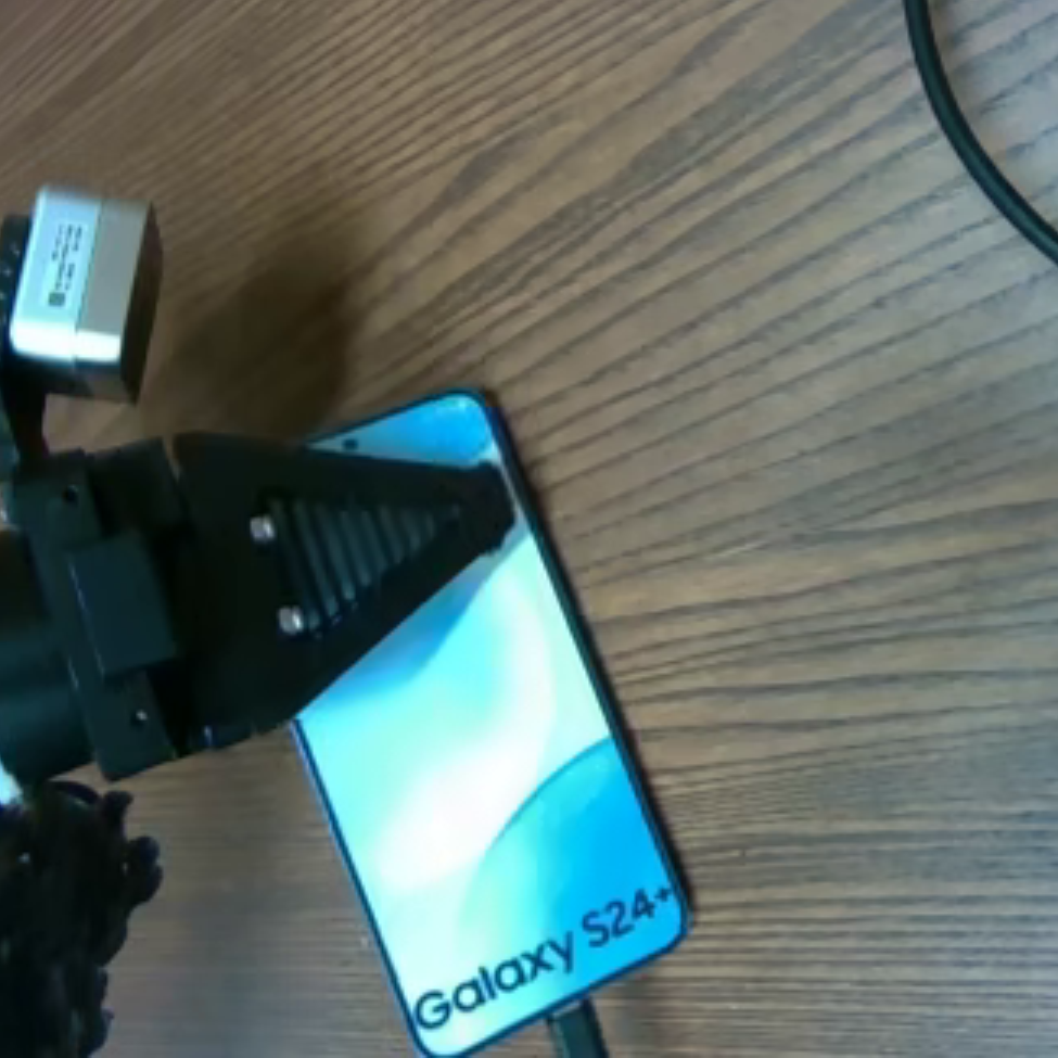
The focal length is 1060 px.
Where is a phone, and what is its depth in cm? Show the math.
Pixel: (463, 747)
Edges: (314, 776), (593, 667)
Span in pixels = √((593 − 314)² + (776 − 667)²) = 300 px
Real span ≈ 7.9 cm
Distance from the camera = focal length × real span ÷ span in pixels = 1060 × 7.9 ÷ 300 = 27.9 cm
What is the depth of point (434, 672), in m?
0.278
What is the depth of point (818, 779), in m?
0.260
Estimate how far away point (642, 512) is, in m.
0.273
